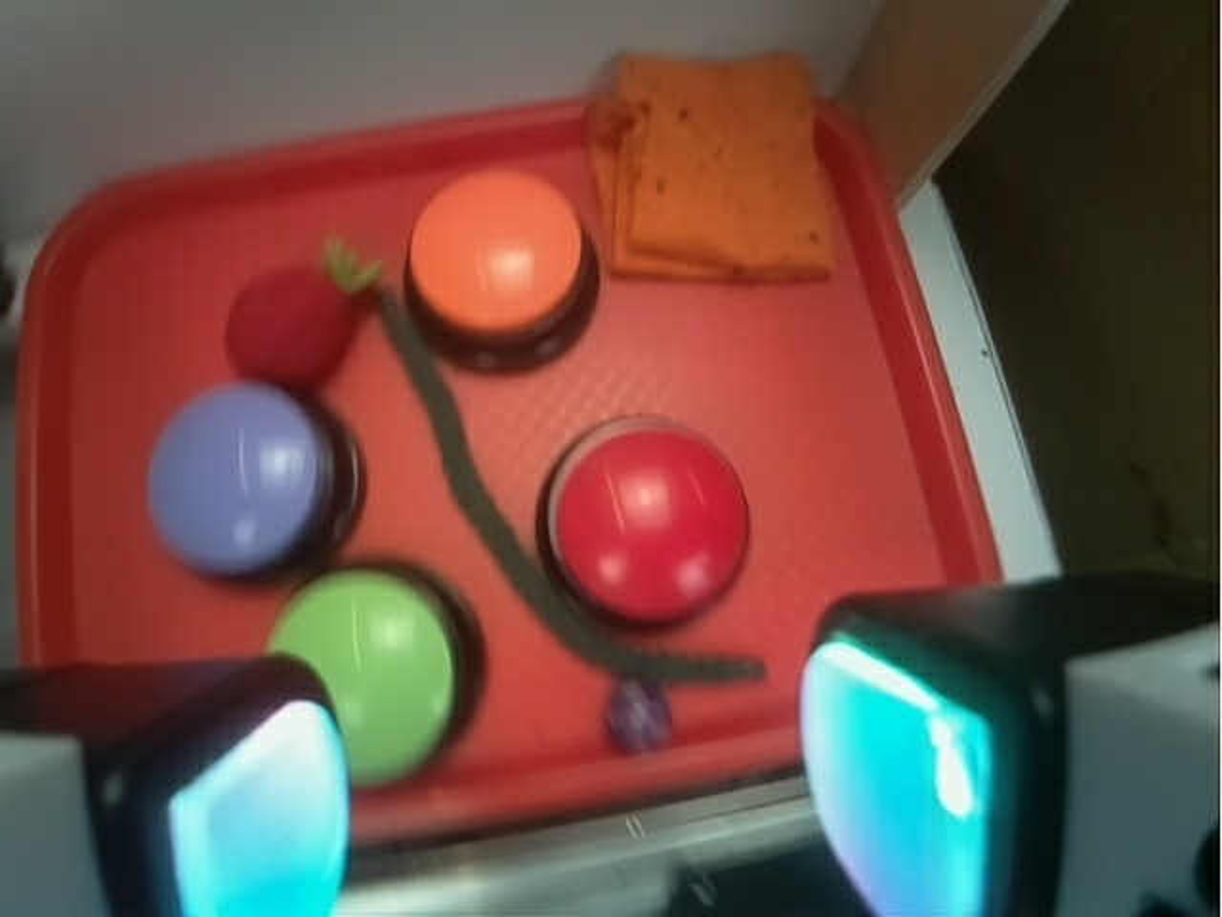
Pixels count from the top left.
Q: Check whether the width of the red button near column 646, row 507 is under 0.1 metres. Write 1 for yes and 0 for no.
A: 1
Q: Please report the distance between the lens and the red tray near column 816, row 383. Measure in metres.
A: It's roughly 0.276 metres from the lens.
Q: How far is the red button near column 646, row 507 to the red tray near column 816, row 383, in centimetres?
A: 10.2 centimetres or so.
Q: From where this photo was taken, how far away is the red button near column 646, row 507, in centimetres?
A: Looks like 23.7 centimetres.
